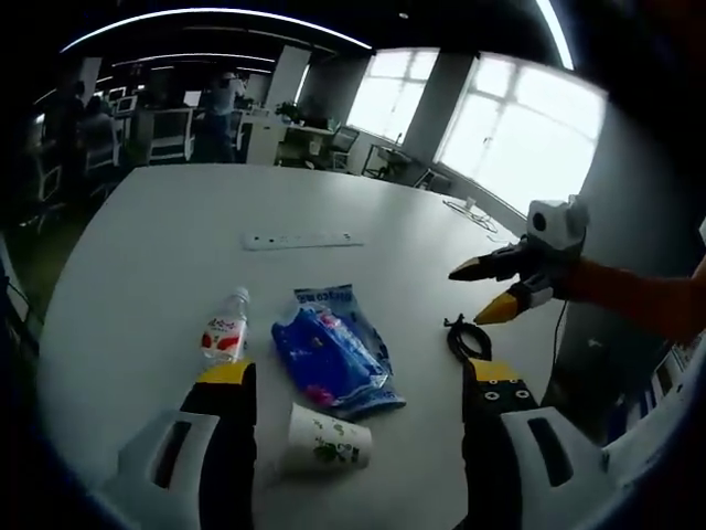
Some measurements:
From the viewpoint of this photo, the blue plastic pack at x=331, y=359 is 0.261 meters away.
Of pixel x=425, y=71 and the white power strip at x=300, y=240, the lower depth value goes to the white power strip at x=300, y=240.
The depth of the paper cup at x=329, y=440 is 0.160 meters.
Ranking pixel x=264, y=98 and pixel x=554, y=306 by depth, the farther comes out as pixel x=264, y=98.
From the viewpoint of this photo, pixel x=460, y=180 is 2.428 meters away.
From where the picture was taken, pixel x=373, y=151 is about 3.060 meters away.
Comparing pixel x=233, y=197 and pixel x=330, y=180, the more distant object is pixel x=330, y=180.
